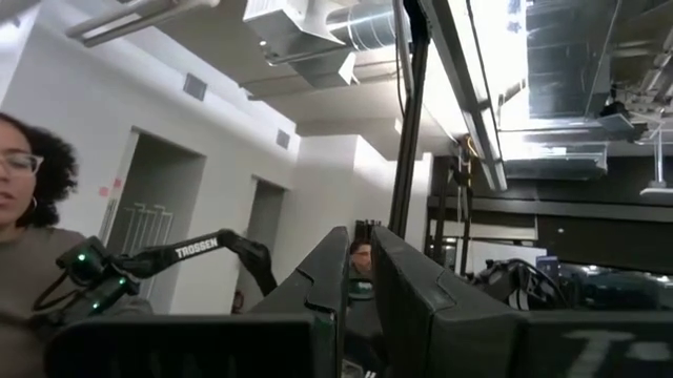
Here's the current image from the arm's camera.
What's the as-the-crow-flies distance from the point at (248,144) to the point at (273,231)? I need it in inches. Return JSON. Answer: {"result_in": 53.0}
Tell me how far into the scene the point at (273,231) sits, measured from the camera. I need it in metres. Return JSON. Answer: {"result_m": 5.063}
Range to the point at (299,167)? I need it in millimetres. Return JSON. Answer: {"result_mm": 5143}
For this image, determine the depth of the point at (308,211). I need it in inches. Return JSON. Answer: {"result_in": 189.7}
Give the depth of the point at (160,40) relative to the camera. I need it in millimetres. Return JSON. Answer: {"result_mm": 3599}
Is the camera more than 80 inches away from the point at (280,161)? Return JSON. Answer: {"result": true}
